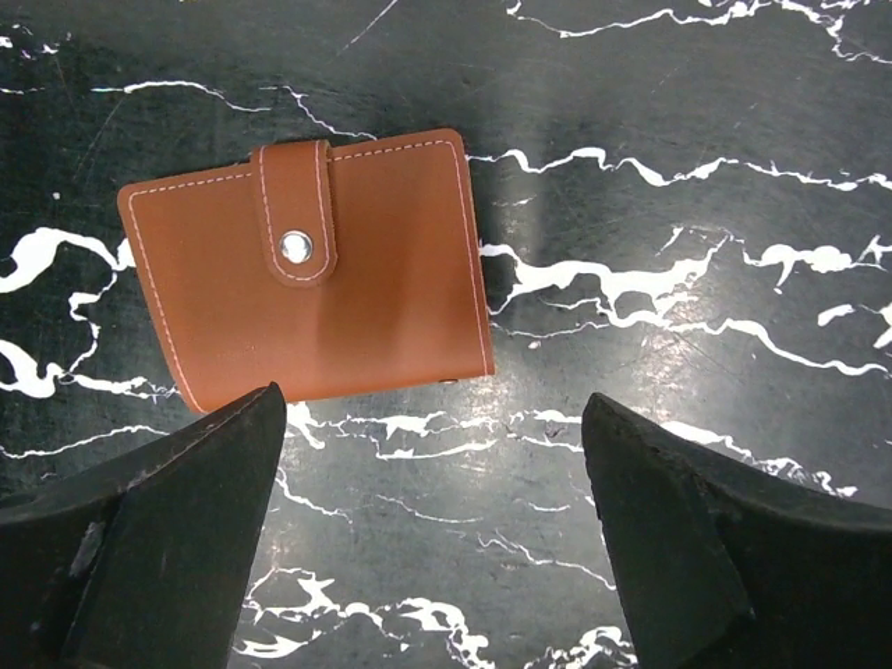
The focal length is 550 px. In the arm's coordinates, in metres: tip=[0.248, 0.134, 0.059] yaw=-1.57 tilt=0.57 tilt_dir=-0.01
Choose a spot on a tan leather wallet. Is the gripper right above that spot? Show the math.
Tan leather wallet: at (311, 268)
Going straight down, the gripper lands at: (430, 369)
Error right in the picture ≈ -0.036 m
Error up in the picture ≈ 0.034 m
Picture right, in the arm's axes = (cos(yaw), sin(yaw)) = (cos(-1.57), sin(-1.57)) = (0.001, -1.000)
Picture up, in the arm's axes = (-sin(yaw), cos(yaw)) = (1.000, 0.001)
Move = error right · picture right + error up · picture up = -0.036 · (0.001, -1.000) + 0.034 · (1.000, 0.001) = (0.034, 0.036) m
Target = tip + move = (0.248, 0.134) + (0.034, 0.036) = (0.282, 0.170) m
Distance to move = √(0.034² + 0.036²) = 0.050 m
Lined up (within 0.02 m)? 0.050 ≥ 0.02, so no
